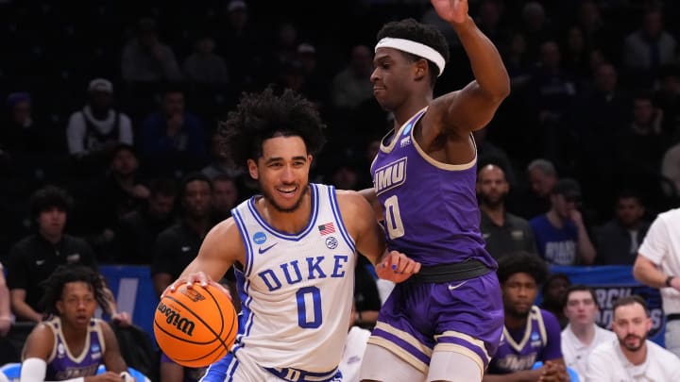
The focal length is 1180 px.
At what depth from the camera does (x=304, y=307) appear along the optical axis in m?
5.39

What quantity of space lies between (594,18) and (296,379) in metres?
10.6

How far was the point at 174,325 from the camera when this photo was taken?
5.06 metres

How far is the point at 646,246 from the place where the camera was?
8398 millimetres

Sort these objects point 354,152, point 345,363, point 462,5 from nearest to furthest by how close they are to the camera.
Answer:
point 462,5
point 345,363
point 354,152

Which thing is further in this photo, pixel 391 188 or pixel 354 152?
pixel 354 152

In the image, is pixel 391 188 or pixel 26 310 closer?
pixel 391 188

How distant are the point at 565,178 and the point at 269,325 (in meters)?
6.91

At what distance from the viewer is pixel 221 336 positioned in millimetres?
5109

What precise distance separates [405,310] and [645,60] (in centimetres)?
1027

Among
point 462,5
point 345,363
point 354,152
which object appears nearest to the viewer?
point 462,5

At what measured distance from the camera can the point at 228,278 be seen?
927cm

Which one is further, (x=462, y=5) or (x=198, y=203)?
(x=198, y=203)

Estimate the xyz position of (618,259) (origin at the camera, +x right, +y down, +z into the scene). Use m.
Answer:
(2.61, 0.65, 11.11)

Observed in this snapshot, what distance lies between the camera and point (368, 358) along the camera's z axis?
18.1 ft

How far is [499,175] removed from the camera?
9930 millimetres

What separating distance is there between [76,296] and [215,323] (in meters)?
3.57

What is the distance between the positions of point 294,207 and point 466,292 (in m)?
0.88

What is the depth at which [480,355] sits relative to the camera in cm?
536

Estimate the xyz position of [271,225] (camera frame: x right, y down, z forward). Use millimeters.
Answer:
(-316, 161, 5461)

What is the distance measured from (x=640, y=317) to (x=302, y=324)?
393 cm

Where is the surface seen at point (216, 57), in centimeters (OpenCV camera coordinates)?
(-142, -154, 1362)

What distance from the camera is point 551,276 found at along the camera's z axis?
32.3 feet
